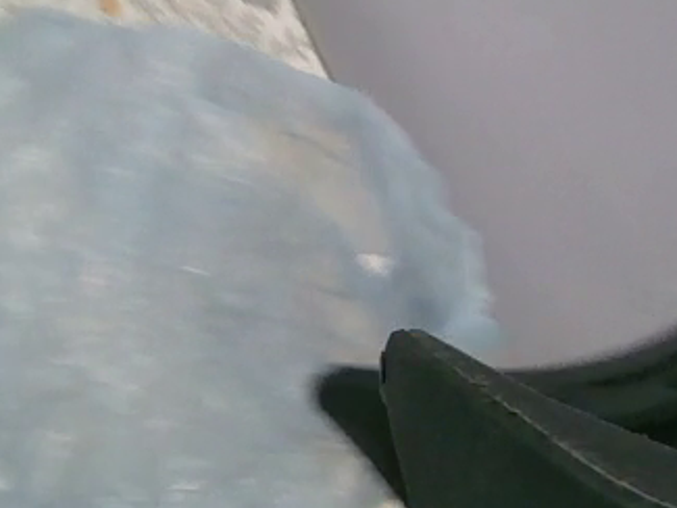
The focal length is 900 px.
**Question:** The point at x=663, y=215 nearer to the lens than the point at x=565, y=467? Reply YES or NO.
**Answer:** NO.

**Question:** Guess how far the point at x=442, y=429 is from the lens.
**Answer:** The point at x=442, y=429 sits 12.8 centimeters from the camera.

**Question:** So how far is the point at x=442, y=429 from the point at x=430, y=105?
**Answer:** Taking depth into account, the point at x=442, y=429 and the point at x=430, y=105 are 75.7 centimeters apart.

